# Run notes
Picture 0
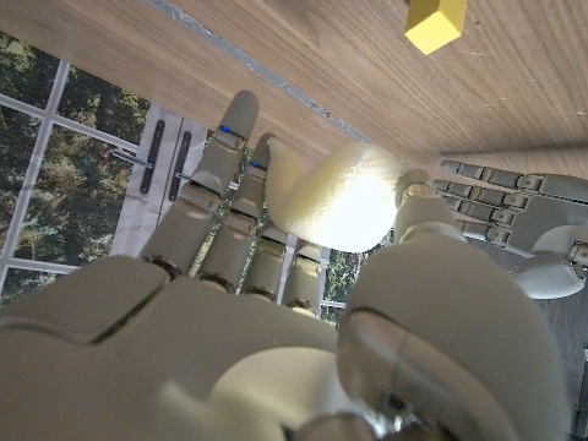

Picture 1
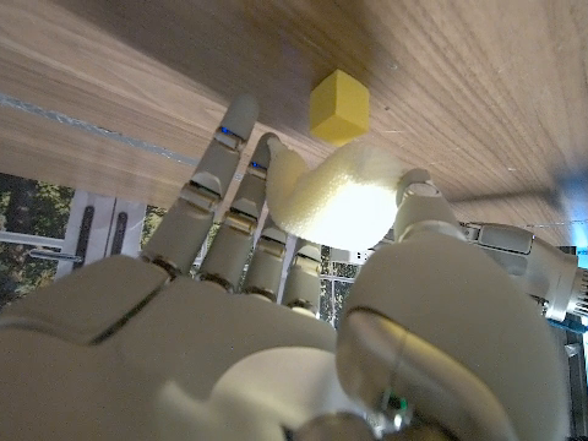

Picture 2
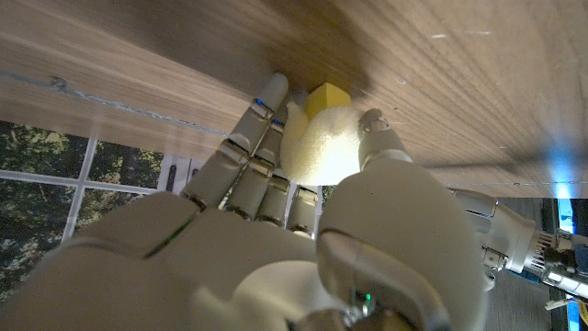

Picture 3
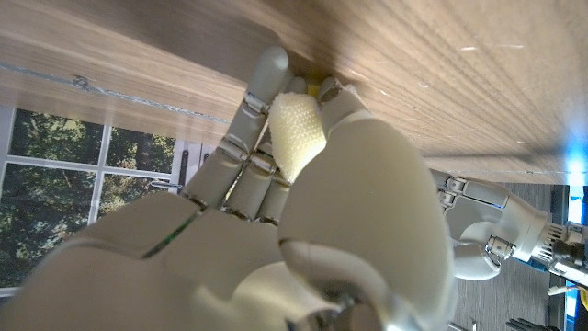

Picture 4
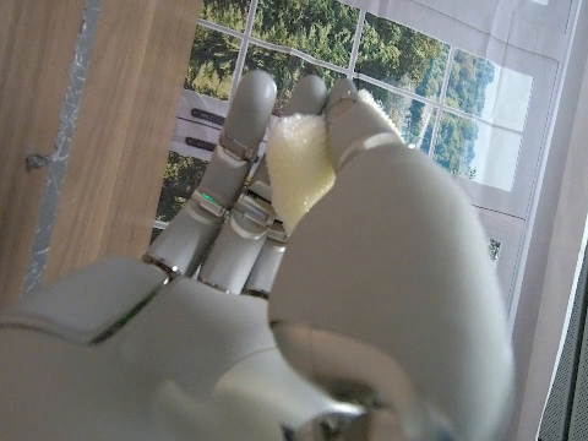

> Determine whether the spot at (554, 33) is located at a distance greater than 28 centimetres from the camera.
yes
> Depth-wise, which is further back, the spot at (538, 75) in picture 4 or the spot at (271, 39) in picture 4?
Between the spot at (271, 39) in picture 4 and the spot at (538, 75) in picture 4, the one that lies farther from the camera is the spot at (538, 75) in picture 4.
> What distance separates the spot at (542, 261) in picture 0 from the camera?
The spot at (542, 261) in picture 0 lies at roughly 27.7 centimetres from the camera.
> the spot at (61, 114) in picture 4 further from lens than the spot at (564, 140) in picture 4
no
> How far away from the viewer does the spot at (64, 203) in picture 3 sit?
From the look of it, the spot at (64, 203) in picture 3 is 76.2 centimetres from the camera.
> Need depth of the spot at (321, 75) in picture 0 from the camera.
The depth of the spot at (321, 75) in picture 0 is 29.0 centimetres.
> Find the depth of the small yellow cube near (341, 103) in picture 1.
Seen from the camera, the small yellow cube near (341, 103) in picture 1 lies at a depth of 14.4 centimetres.
